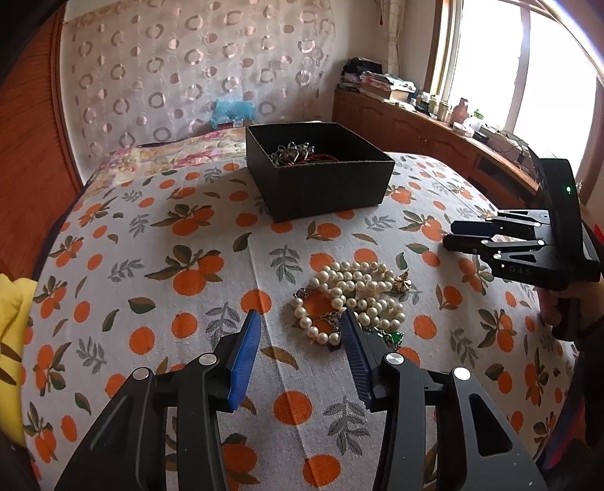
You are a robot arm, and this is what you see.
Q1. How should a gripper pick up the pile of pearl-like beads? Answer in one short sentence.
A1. Pinch several strands gently and lift slowly so that they don't snag or snap.

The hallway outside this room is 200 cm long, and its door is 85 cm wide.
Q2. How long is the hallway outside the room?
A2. 200 cm

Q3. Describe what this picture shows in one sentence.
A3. Two dark gripper jaws with blue inner faces point toward a pile of pearl-like beads on a fruit-print cloth, with an open black box behind it and another gripper held in a hand at the right.

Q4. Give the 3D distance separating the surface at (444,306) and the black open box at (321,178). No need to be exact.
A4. Around 152 mm.

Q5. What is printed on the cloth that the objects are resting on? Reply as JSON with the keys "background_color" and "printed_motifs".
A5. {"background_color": "white", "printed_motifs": ["orange fruit", "leaves"]}

